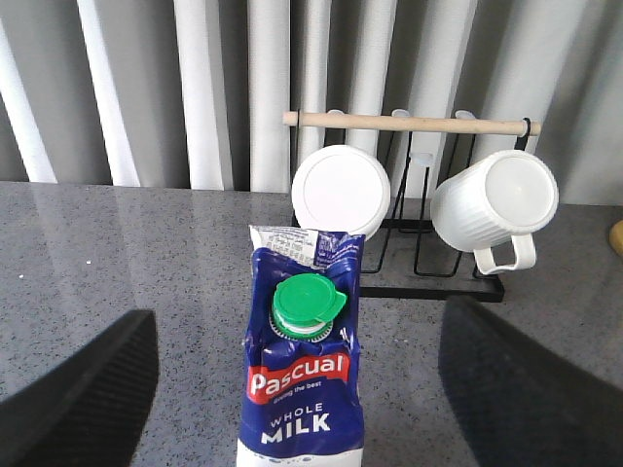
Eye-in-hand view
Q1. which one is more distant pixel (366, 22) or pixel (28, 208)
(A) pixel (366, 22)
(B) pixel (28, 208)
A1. B

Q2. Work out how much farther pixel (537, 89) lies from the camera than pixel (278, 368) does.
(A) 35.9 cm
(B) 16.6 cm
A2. A

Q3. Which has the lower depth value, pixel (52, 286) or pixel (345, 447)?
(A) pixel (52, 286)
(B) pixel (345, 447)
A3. B

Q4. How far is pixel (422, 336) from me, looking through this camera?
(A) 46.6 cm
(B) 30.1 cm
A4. A

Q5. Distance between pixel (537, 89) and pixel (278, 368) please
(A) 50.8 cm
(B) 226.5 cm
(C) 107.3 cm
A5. A

